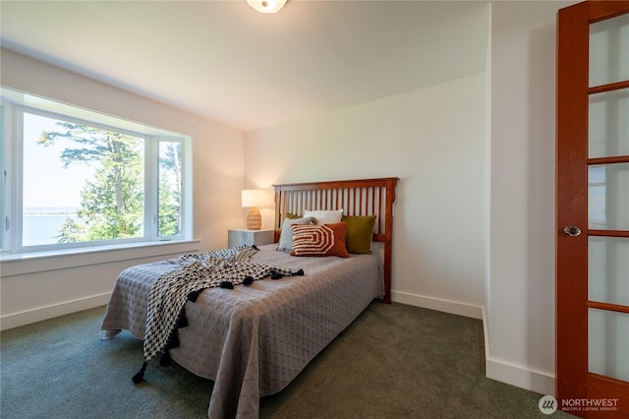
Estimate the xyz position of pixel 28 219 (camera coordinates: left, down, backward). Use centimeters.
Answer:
(283, 10, -231)

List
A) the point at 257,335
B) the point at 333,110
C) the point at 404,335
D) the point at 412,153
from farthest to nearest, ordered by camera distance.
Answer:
the point at 333,110
the point at 412,153
the point at 404,335
the point at 257,335

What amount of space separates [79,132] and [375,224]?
139 inches

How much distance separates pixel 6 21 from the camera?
1.63m

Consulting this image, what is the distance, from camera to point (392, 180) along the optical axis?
255 cm

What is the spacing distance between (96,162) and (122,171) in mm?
250

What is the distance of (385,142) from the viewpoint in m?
2.67

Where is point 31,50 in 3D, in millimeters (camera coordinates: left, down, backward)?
(2344, -1317, -1932)

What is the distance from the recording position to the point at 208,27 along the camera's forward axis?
1.66m

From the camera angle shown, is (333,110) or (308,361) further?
(333,110)

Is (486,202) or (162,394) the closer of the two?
(162,394)

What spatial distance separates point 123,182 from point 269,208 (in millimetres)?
1891

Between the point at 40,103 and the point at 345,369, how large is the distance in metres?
3.56

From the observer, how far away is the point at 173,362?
1.52 m

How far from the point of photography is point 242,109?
10.0ft

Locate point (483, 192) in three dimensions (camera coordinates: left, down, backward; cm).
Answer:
(-157, -16, -216)

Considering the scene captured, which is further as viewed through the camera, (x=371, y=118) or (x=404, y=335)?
(x=371, y=118)

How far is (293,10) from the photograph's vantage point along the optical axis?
1.51 metres

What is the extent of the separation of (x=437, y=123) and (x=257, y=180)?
2638mm

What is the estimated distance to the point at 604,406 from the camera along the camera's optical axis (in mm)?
1098

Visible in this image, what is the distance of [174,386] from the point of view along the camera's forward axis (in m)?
1.31

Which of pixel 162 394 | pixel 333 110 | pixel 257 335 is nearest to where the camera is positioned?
pixel 257 335

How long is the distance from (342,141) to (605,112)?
2.15 metres
